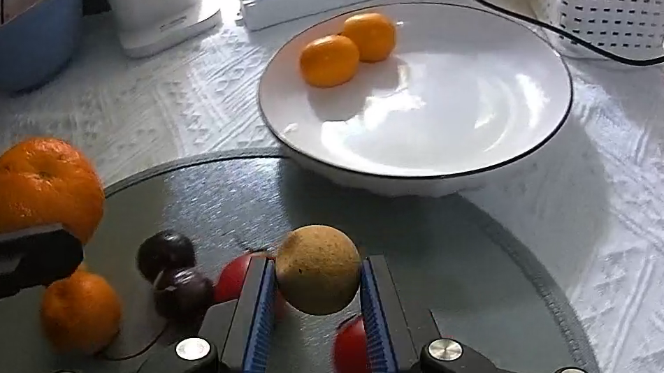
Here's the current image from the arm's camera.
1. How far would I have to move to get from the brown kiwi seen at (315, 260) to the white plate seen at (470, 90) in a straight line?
Somewhere around 6.9 inches.
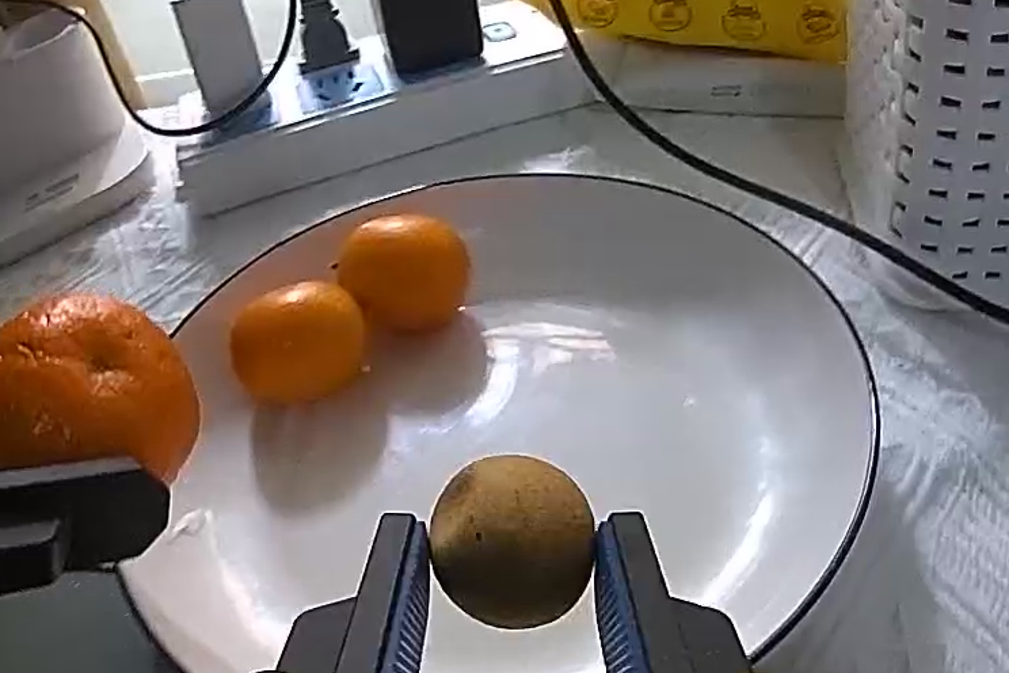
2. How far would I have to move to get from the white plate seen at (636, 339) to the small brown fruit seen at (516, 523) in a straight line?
Somewhere around 4.6 inches.
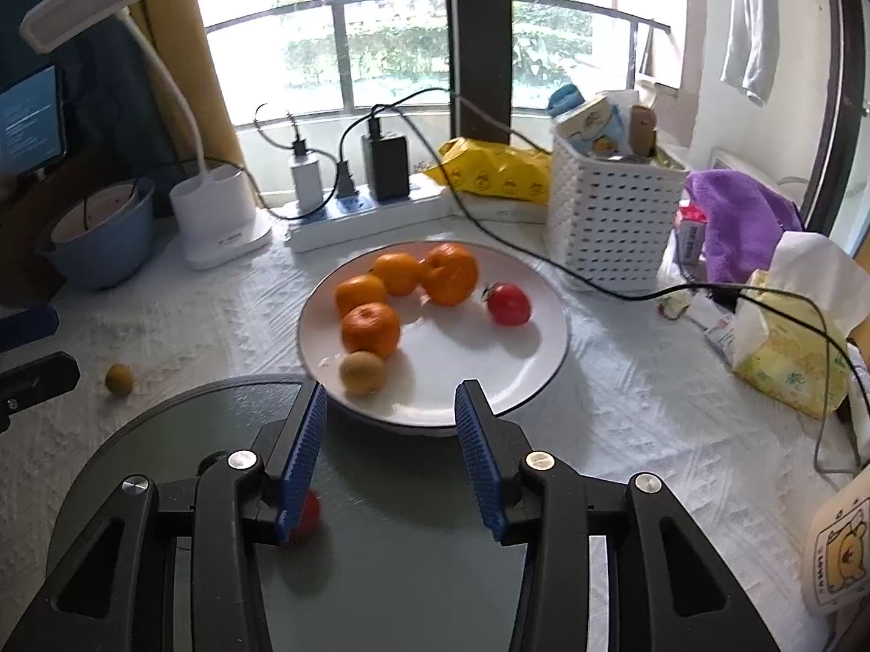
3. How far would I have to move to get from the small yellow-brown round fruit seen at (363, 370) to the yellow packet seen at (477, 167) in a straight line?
Somewhere around 9.8 inches.
